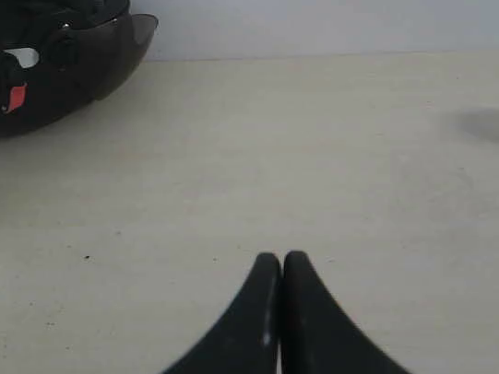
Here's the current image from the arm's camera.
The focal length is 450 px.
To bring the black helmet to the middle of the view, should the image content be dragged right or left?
right
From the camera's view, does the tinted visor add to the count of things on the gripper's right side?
no
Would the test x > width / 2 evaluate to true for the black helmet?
no
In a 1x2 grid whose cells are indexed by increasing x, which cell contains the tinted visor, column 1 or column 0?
column 0
